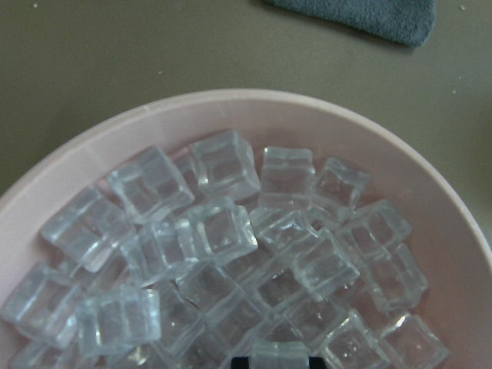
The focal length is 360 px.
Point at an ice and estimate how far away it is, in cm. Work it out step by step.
Pixel: (91, 226)
Edge pixels: (65, 253), (113, 204)
Apparent span = sqrt((113 - 65)**2 + (253 - 204)**2) = 69 px
Actual span ~ 2.5 cm
Distance = focal length * actual span / apparent span = 360 * 2.5 / 69 = 13.0 cm
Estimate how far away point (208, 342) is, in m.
0.157
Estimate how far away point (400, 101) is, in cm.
24.9
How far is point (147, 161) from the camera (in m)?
0.138
